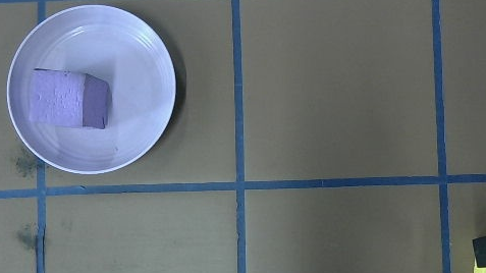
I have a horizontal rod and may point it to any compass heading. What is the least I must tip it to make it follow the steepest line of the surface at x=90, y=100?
approximately 85 deg
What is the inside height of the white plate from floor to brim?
approximately 2.3 cm
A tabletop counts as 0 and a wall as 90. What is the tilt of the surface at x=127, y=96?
approximately 1 deg
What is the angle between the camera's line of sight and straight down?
approximately 6 deg
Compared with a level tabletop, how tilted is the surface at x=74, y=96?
approximately 4 deg
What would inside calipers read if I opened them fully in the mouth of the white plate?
approximately 18.9 cm
